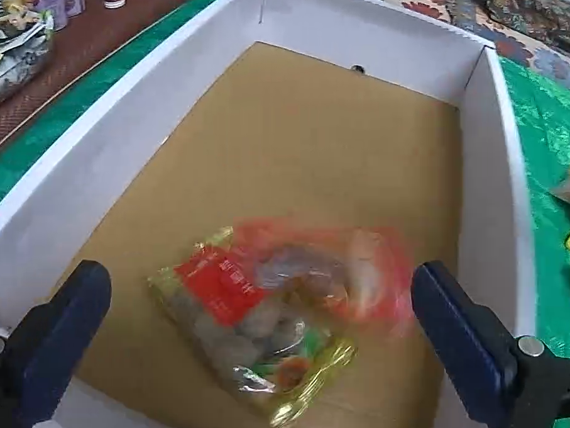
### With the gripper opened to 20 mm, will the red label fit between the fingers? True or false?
False

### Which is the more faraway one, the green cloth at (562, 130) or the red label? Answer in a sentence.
My answer is the green cloth.

